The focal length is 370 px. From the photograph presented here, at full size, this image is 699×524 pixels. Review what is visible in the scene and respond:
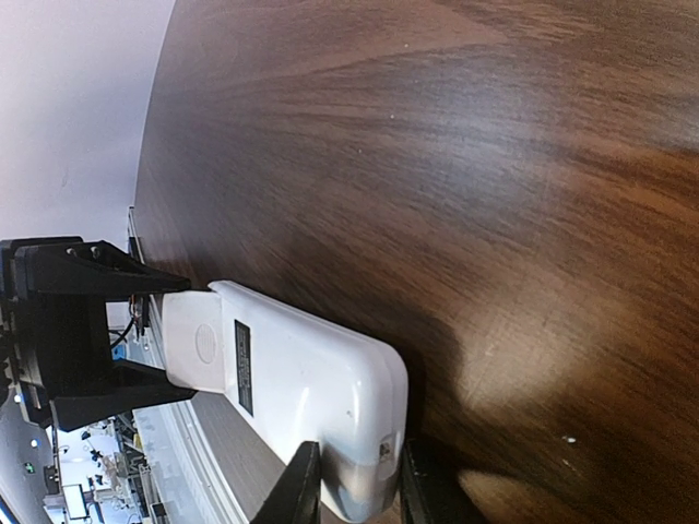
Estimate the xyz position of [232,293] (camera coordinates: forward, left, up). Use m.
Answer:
(0.148, 0.051, -0.014)

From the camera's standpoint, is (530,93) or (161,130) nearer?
(530,93)

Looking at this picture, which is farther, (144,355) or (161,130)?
(144,355)

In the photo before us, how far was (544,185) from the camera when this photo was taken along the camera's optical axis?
0.221ft

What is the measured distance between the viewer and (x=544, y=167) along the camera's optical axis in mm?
67

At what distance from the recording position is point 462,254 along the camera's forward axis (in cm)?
8.3

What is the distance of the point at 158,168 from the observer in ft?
1.258

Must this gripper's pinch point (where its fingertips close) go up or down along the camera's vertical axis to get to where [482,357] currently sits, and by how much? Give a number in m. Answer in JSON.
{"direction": "up", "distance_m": 0.032}

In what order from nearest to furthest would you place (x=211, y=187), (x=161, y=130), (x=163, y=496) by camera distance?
1. (x=211, y=187)
2. (x=161, y=130)
3. (x=163, y=496)

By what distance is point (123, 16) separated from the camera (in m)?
0.445

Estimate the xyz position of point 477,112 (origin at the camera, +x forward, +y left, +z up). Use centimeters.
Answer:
(7.9, -2.9, 3.4)

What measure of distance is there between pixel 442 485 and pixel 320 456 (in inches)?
1.47

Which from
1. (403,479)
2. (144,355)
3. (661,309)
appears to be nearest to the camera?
(661,309)

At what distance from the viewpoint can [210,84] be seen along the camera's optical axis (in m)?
0.236

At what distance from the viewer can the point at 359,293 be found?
111mm

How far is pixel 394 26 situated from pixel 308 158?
0.057 meters

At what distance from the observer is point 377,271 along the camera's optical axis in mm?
105

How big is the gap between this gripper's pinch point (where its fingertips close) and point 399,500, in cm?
2.4

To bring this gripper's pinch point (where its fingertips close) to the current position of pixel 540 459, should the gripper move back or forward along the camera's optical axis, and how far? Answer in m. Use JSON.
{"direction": "back", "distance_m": 0.026}

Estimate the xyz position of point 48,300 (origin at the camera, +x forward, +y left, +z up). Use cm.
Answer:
(14.0, 15.2, -2.0)

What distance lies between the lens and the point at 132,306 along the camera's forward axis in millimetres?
462

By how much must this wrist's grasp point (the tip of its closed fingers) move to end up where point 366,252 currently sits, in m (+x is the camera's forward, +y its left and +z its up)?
(0.017, -0.002, 0.057)

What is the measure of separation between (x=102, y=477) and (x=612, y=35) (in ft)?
12.722

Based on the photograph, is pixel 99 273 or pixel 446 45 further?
pixel 99 273

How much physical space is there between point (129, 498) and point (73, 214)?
9.752ft

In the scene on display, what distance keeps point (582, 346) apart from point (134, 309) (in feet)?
1.748

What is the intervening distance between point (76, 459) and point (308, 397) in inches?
160.54
